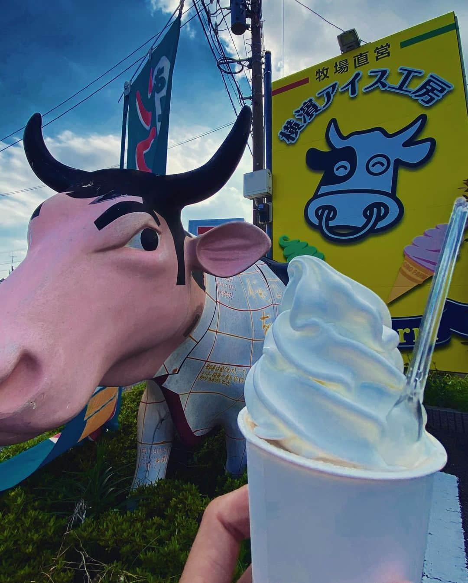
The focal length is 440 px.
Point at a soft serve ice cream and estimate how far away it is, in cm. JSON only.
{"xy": [333, 375], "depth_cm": 18.1}
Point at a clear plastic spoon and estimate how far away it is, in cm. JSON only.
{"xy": [434, 315], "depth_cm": 17.7}
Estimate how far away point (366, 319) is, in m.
0.19
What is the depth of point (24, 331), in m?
0.26
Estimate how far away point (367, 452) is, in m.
0.17
